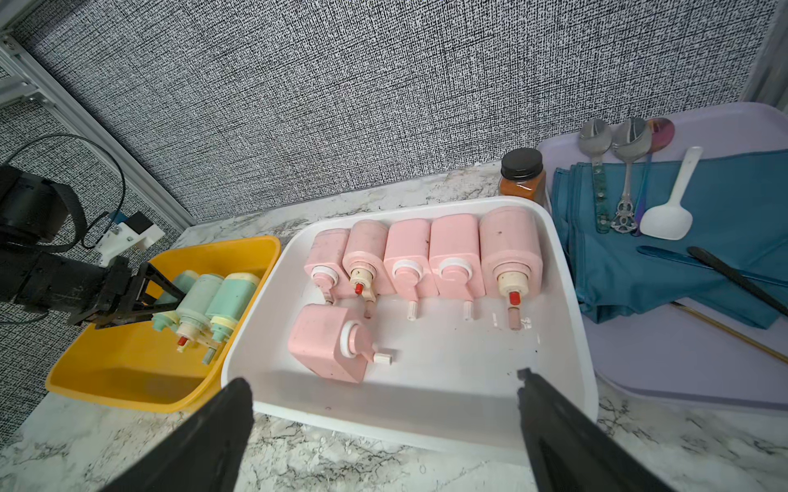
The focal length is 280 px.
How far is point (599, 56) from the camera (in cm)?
41.5
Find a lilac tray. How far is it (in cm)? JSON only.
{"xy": [663, 356], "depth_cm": 24.1}
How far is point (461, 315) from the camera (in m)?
0.328
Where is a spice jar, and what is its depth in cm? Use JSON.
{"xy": [523, 173], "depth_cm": 30.9}
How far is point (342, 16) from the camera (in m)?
0.446
